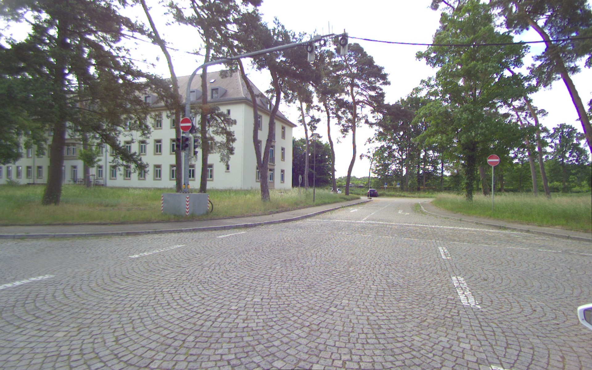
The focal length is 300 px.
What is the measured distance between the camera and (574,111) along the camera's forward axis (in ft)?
60.6

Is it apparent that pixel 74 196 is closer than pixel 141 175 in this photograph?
Yes

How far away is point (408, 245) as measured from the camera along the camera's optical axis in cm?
785

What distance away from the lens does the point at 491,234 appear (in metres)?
10.4

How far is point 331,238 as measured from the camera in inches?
335

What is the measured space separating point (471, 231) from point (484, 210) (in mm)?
6959

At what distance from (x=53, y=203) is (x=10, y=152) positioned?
43762 millimetres

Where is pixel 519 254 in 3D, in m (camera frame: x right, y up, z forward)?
(5.12, -1.51, 7.05)

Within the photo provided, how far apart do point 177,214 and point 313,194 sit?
13.1 metres

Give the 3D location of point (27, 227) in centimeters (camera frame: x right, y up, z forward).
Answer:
(-833, -120, 935)

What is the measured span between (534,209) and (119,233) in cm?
1701

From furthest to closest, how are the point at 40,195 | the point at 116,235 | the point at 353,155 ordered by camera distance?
1. the point at 353,155
2. the point at 40,195
3. the point at 116,235

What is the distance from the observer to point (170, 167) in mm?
42924

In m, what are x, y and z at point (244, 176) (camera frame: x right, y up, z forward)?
(-6.99, 1.31, 39.18)

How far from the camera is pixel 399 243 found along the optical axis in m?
8.19

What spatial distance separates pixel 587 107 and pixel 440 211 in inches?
497

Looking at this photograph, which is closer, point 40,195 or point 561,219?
point 561,219

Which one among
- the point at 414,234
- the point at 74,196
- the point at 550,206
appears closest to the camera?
the point at 414,234

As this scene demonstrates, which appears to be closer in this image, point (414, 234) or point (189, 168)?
point (414, 234)

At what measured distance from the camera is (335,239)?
8.30m

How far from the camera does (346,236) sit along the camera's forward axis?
8.83 meters

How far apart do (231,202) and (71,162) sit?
45.9 m

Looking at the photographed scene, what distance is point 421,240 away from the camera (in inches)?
338
